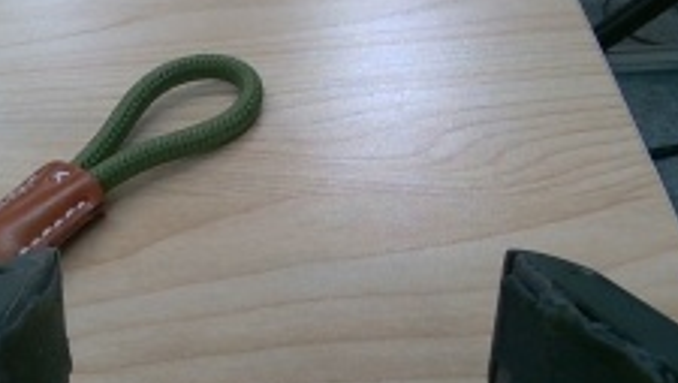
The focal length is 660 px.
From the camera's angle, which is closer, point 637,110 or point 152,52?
point 152,52

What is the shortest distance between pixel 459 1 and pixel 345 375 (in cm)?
15.1

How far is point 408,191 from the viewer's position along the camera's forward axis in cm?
17.0

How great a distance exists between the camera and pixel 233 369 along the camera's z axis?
132 millimetres

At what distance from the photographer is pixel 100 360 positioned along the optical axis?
5.23 inches

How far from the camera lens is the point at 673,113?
1.27 m

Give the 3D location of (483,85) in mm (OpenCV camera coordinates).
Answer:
(40, -30, 203)

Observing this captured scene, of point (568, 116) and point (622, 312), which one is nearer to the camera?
point (622, 312)

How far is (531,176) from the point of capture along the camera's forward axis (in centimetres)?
17.4

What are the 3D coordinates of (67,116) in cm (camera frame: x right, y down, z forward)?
(-8.4, -2.4, 19.6)

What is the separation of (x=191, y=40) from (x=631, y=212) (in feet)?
0.47

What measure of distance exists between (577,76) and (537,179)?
0.05 m

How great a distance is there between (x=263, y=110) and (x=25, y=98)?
0.08m

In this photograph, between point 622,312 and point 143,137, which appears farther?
point 143,137

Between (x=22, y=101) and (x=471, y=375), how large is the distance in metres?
0.16

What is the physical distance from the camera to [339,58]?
0.21 m

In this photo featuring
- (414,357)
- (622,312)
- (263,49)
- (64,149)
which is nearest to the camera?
(622,312)

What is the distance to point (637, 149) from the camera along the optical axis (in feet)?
0.59

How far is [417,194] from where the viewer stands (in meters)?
0.17

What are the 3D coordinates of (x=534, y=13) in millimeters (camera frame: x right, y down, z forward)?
(61, -57, 231)

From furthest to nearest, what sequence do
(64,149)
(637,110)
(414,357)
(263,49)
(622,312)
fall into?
(637,110) > (263,49) > (64,149) > (414,357) > (622,312)

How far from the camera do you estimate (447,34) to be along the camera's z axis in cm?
22.3

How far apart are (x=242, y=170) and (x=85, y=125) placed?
0.180 feet
